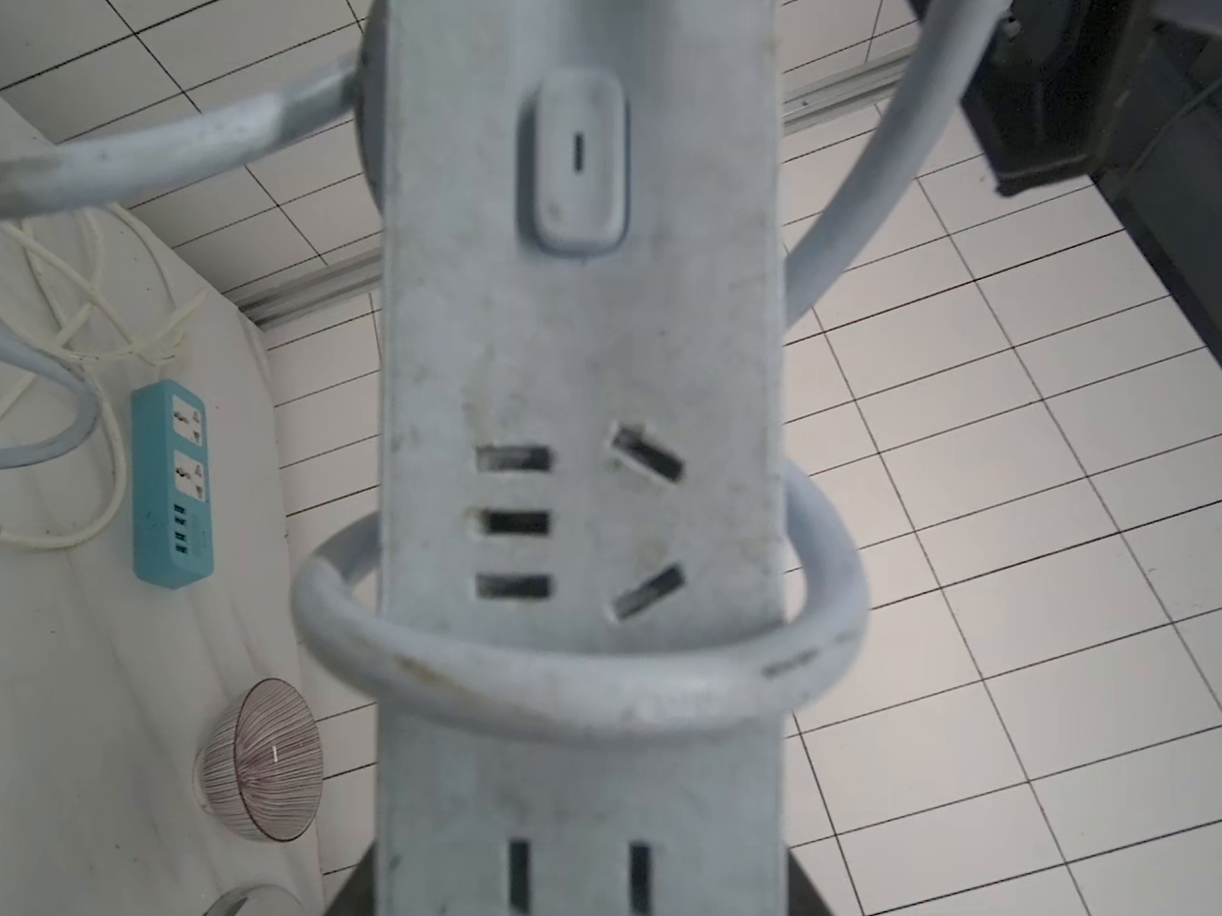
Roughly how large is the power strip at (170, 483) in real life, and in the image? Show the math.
Real size ≈ 16.0 cm
Edges: (166, 380), (175, 588)
Apparent size = √((175 - 166)² + (588 - 380)²) = 208 px
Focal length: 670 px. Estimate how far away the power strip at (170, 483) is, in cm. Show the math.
Distance = focal length × real size / apparent size = 670 × 16.0 / 208 = 51.5 cm
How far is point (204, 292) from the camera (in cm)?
68.6
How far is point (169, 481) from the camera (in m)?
0.522
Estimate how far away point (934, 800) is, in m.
0.549
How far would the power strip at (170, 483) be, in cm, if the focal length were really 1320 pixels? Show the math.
Distance = focal length × real size / apparent size = 1320 × 16.0 / 208 = 101.5 cm
